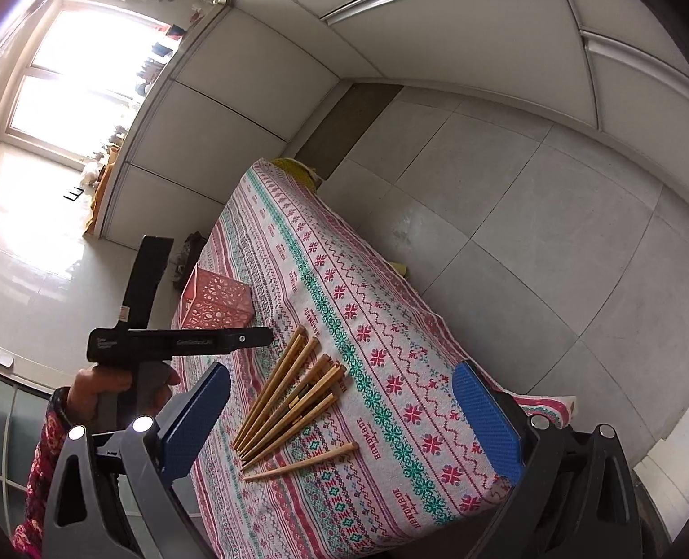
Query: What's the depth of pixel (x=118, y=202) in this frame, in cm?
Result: 89
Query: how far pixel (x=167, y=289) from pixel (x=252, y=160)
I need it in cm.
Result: 69
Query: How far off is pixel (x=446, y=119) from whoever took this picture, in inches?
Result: 25
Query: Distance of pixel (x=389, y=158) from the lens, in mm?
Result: 760
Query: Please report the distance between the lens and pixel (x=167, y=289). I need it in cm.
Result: 105
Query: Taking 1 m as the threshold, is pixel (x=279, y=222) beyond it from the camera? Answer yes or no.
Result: No
